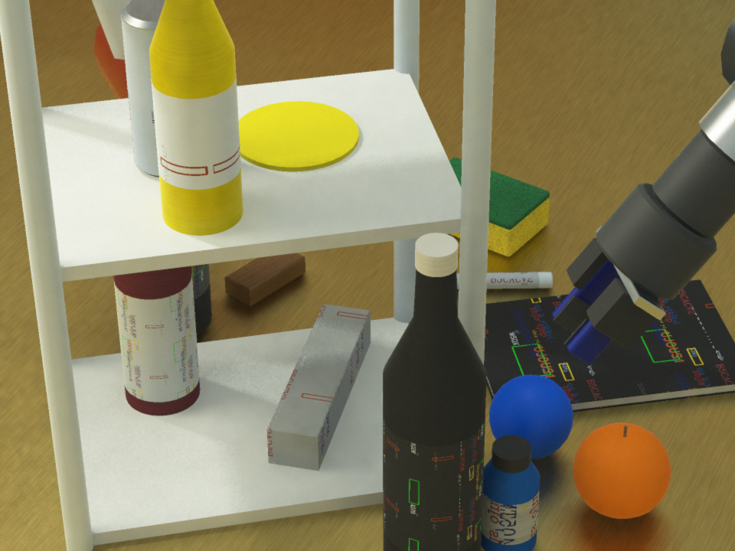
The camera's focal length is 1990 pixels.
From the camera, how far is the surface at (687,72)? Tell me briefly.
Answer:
Somewhere near 2.19 m.
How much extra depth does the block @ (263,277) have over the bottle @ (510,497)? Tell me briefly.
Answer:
Something like 0.32 m.
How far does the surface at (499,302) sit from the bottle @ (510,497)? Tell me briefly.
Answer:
0.33 m
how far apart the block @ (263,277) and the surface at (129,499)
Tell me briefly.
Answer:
Around 0.31 m.
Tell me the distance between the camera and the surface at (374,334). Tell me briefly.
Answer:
About 1.78 m from the camera.
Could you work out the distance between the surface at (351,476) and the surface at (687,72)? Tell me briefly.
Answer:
Close to 0.78 m.
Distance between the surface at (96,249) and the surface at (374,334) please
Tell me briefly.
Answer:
Looks like 0.40 m.
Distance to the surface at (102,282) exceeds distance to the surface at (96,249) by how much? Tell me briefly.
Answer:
0.43 m more distance.
